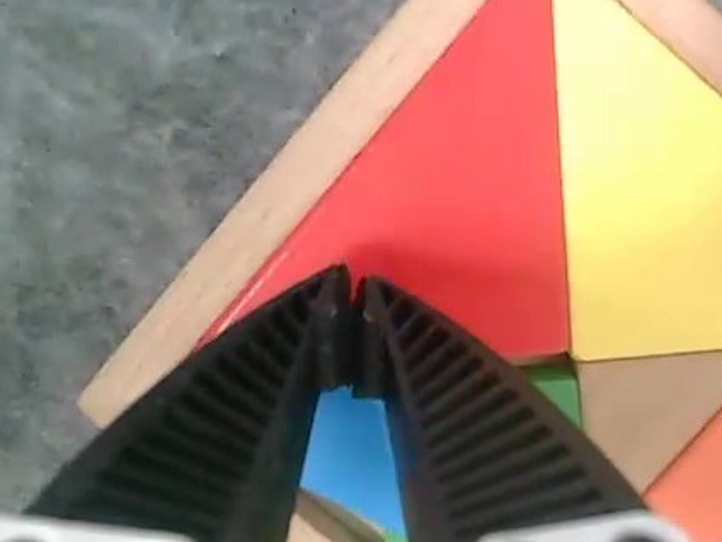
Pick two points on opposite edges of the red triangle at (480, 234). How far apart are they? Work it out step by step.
Actual size ≈ 4.4 cm
Edge pixels: (371, 141), (566, 306)
Apparent size = √((566 − 371)² + (306 − 141)²) = 255 px
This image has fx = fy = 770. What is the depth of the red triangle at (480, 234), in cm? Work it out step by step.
Distance from the camera = focal length × actual size ÷ apparent size = 770 × 4.4 ÷ 255 = 13.3 cm
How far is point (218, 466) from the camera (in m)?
0.087
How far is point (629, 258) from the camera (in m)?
0.130
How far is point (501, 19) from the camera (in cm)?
12.6
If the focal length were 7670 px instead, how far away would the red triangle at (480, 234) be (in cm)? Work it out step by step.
Distance from the camera = focal length × actual size ÷ apparent size = 7670 × 4.4 ÷ 255 = 132.3 cm
